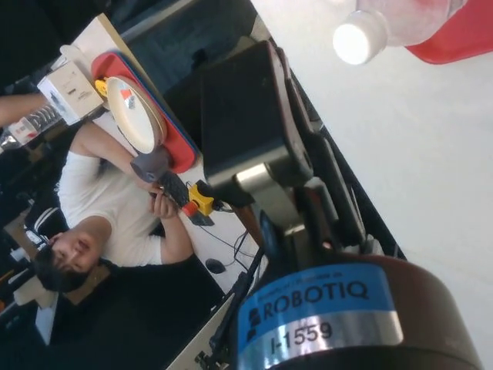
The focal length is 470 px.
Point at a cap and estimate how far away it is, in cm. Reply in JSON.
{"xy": [360, 38], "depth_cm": 31.7}
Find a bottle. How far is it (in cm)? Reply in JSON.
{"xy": [36, 122], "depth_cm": 134.4}
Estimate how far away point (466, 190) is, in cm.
64.7
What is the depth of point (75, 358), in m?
3.163
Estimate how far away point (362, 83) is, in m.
0.648
